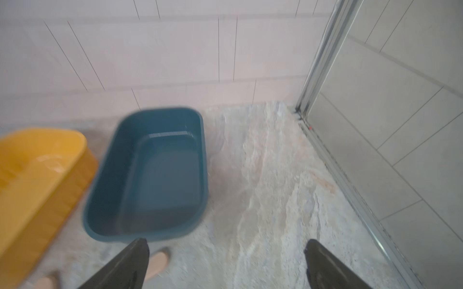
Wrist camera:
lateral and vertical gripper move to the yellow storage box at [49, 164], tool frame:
Left: 35.6 cm / down: 7.7 cm
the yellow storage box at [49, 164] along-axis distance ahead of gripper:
21.6 cm
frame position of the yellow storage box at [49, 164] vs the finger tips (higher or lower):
Higher
